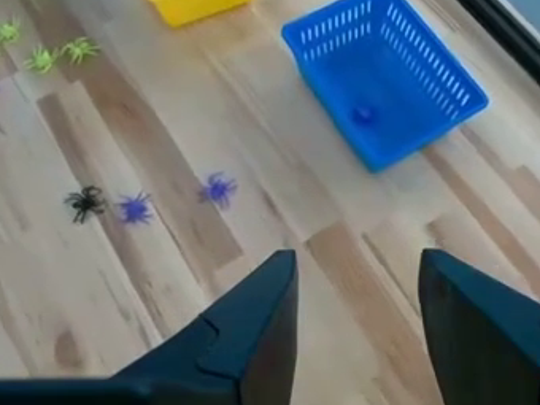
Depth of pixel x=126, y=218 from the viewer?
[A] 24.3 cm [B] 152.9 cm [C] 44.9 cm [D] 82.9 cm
[C] 44.9 cm
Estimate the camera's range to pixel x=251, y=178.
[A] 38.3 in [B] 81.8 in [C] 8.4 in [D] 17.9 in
[D] 17.9 in
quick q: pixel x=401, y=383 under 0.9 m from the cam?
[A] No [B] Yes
[B] Yes
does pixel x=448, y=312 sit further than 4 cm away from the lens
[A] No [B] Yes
[B] Yes
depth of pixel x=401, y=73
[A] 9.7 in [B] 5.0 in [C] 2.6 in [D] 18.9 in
[D] 18.9 in
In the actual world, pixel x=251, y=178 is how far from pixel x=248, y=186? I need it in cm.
0.8 cm
